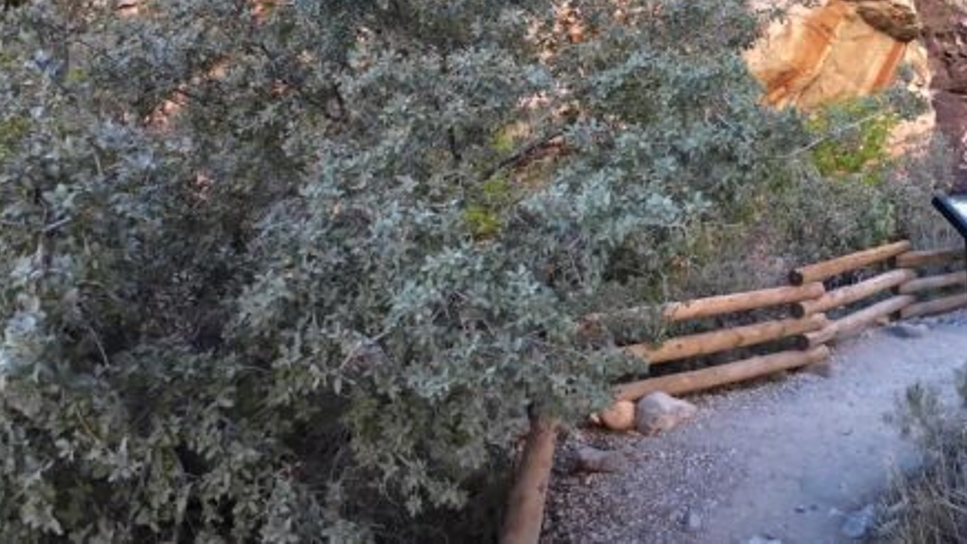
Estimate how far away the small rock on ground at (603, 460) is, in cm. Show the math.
Opposite edges: (575, 456), (626, 465)
Actual size: about 31.2 cm
Size in the image = sqrt((626 - 575)^2 + (465 - 456)^2) = 52 px
Focal length: about 1090 px
Distance from the camera = focal length * actual size / size in the image = 1090 * 31.2 / 52 = 654.0 cm
